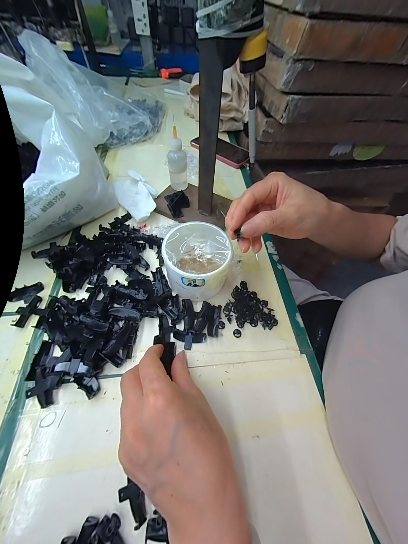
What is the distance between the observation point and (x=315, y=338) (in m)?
0.276

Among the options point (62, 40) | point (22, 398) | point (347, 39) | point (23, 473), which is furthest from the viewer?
point (62, 40)

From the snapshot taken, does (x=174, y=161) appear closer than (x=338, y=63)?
Yes

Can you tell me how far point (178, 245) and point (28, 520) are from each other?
10.85 inches

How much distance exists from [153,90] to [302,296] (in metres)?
0.892

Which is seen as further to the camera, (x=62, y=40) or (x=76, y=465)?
(x=62, y=40)

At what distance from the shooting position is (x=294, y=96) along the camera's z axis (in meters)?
0.408

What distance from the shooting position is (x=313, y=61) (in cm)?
37.0

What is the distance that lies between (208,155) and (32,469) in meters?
0.391

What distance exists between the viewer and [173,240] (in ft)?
0.743

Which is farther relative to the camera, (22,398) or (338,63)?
(338,63)

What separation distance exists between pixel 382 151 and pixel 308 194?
65.3 centimetres

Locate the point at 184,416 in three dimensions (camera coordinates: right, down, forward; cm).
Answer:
(-1.4, 10.0, 12.7)

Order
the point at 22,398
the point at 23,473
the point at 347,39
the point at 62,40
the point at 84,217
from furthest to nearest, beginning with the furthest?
the point at 62,40, the point at 347,39, the point at 84,217, the point at 22,398, the point at 23,473

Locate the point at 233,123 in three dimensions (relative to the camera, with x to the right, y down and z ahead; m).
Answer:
(0.083, -0.419, 0.514)

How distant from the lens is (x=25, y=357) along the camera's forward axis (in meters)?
0.212

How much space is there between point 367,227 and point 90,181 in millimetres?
411

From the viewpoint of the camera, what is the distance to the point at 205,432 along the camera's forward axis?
0.126 m

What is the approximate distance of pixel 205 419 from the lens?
0.134 meters

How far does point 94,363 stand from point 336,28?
2.247 feet

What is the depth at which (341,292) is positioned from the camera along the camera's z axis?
93.7 cm

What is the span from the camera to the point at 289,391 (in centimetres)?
20.9

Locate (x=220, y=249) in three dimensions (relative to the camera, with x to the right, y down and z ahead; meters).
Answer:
(0.020, -0.028, 0.224)
